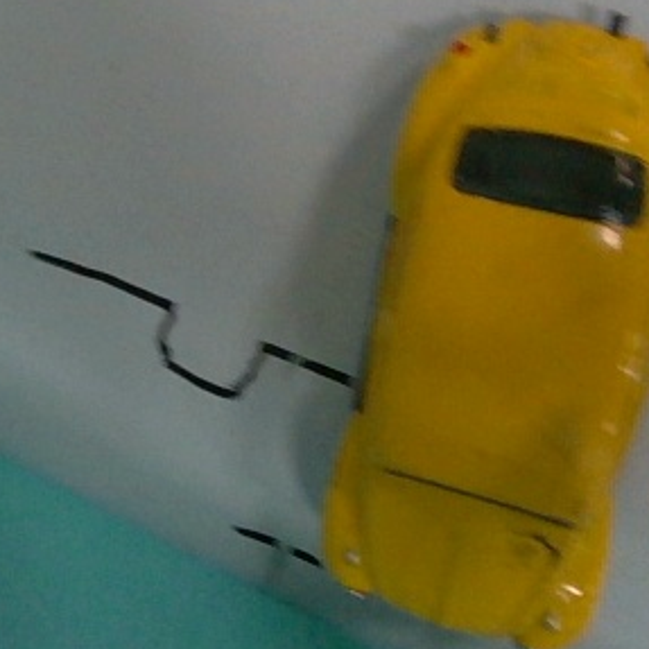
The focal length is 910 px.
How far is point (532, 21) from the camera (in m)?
0.158
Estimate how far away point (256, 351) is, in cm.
18.6
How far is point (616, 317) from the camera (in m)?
0.124
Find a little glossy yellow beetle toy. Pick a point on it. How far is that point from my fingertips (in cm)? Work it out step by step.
Where the fingertips would meet: at (295, 390), depth ≈ 10.2 cm
Little glossy yellow beetle toy: at (550, 159), depth ≈ 13.0 cm
Ahead = object depth - fingertip depth = 13.0 - 10.2 = 2.8 cm
Right of the fingertips ≈ 3.9 cm
Down from the fingertips ≈ -2.7 cm
Total distance = √(ahead² + right² + down²) = √(2.8² + 3.9² + (-2.7)²) = 5.5 cm
